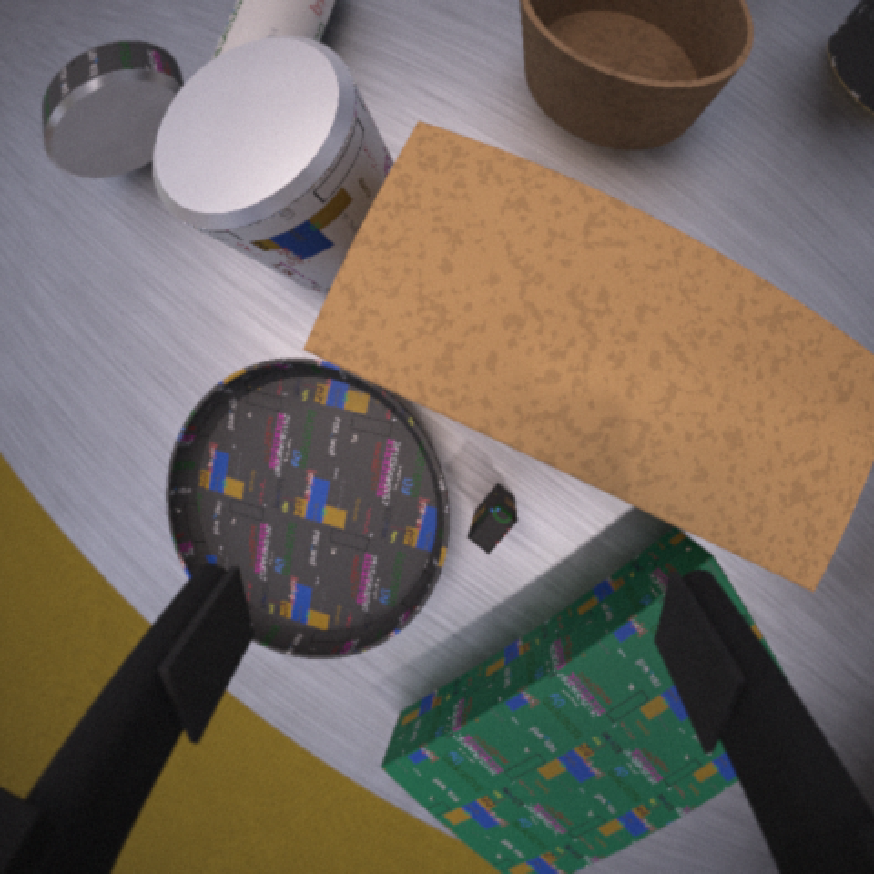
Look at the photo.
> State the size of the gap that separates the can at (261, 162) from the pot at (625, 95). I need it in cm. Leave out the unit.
7.8
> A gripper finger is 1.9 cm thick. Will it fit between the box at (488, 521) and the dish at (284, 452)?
Nope.
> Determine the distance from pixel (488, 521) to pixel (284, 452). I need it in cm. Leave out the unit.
11.2
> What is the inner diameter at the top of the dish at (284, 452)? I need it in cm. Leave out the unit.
14.0
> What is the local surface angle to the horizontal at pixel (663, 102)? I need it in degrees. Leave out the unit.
87
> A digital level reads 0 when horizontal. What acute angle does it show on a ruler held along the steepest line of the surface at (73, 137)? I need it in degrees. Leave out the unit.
90
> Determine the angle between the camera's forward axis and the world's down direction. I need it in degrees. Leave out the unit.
8
